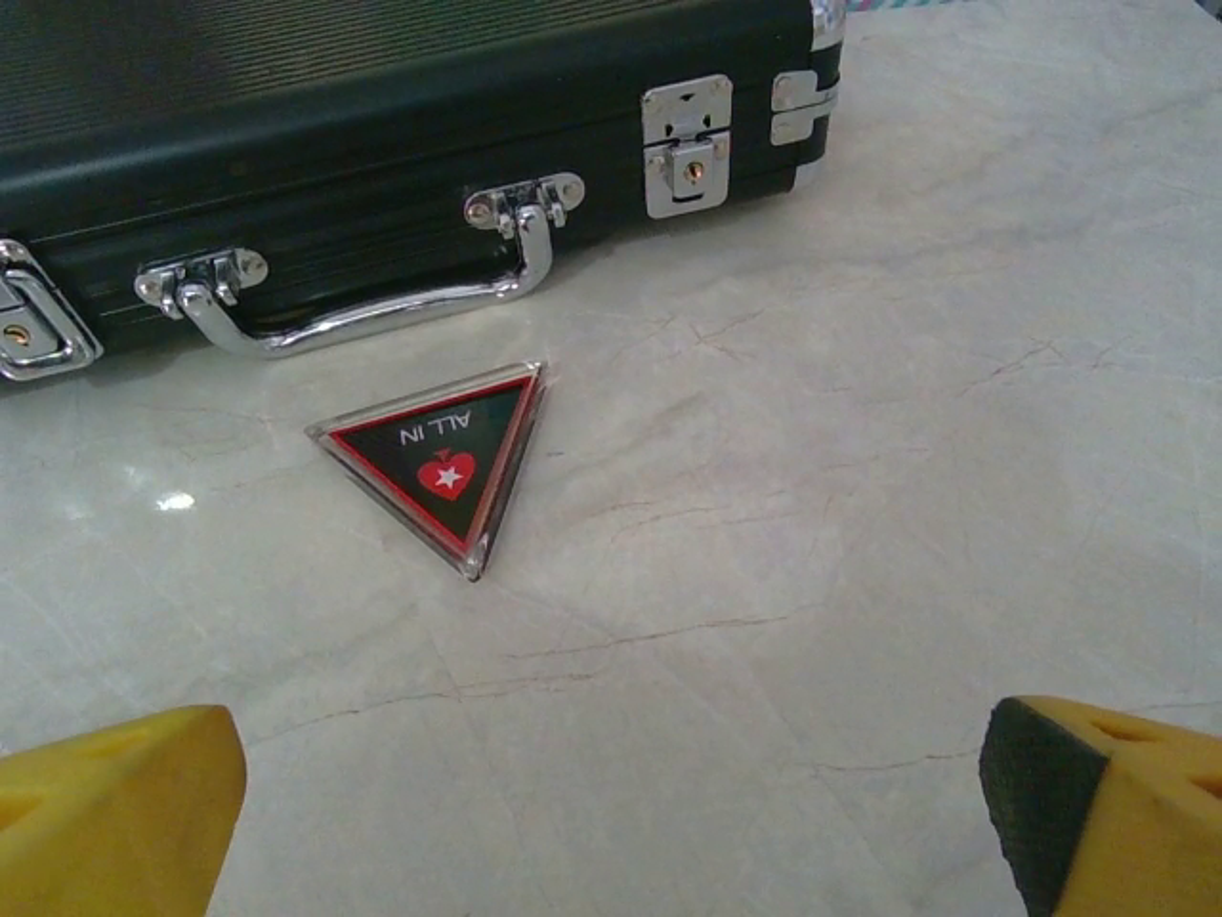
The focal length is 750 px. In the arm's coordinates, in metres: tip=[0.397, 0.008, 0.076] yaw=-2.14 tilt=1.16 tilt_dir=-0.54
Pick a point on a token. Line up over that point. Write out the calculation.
Token: pixel (443, 465)
Where the gripper would land: (635, 863)
Gap right in the image: about -0.047 m
Gap up in the image: about 0.092 m
Image right, in the arm's axes = (cos(yaw), sin(yaw)) = (cos(-2.14), sin(-2.14)) = (-0.539, -0.842)
Image up, in the arm's axes = (-sin(yaw), cos(yaw)) = (0.842, -0.539)
Move = gap right * image right + gap up * image up = -0.047 * (-0.539, -0.842) + 0.092 * (0.842, -0.539) = (0.103, -0.010) m
Goal = tip + move = (0.397, 0.008) + (0.103, -0.010) = (0.500, -0.002) m
Distance to move = sqrt(0.103^2 + (-0.010)^2) = 0.103 m
Lined up before moving (within 0.02 m)? 0.103 >= 0.02, so no
